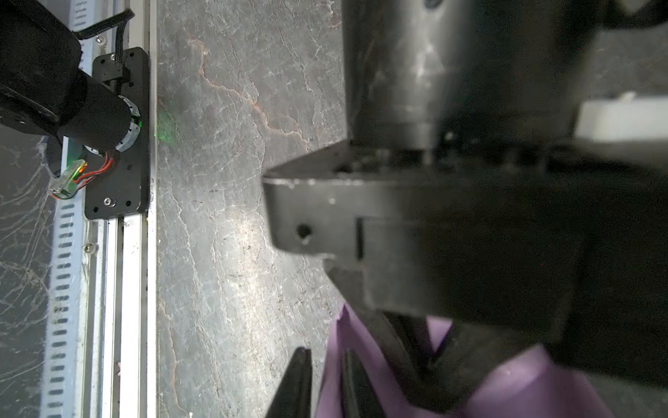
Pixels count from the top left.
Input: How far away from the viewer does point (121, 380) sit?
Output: Approximately 0.250 m.
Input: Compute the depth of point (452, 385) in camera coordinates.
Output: I'd say 0.090 m.
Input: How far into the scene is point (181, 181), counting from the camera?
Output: Somewhere near 0.286 m.
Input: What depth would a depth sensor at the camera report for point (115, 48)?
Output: 0.304 m, roughly.
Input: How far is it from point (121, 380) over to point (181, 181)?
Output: They're about 0.201 m apart.
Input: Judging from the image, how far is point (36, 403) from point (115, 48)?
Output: Just about 0.377 m.
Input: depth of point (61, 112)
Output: Close to 0.219 m.
